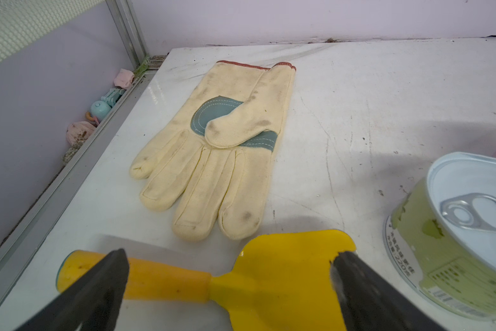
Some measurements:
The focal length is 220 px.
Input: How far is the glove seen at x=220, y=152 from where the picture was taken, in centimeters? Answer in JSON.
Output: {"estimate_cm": 22.3}
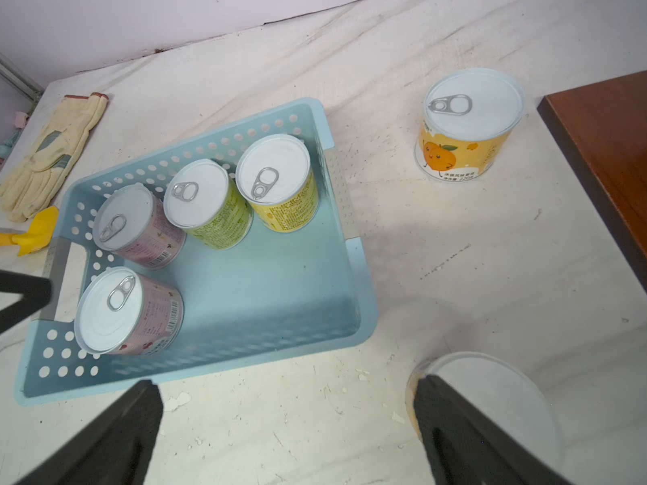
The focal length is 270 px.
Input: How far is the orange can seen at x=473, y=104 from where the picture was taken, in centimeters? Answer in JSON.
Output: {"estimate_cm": 23.6}
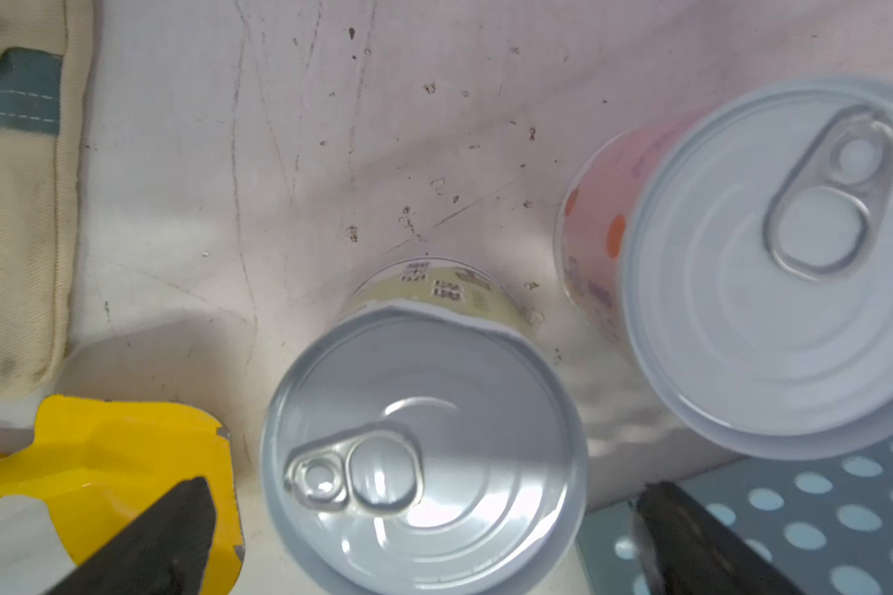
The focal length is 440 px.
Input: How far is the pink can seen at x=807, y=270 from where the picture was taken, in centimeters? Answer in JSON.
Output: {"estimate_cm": 9.2}
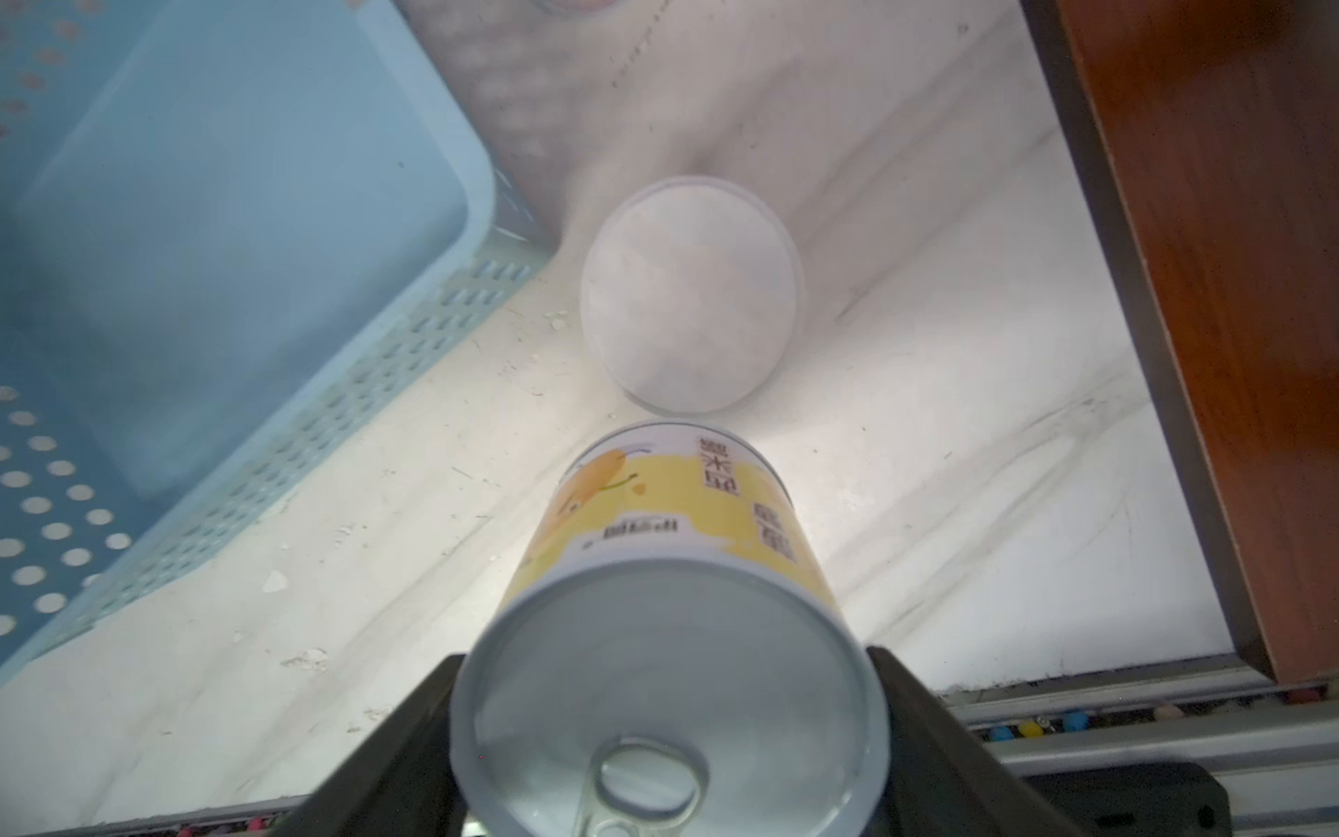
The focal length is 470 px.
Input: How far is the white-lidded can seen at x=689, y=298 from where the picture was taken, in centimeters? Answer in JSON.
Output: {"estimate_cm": 13.7}
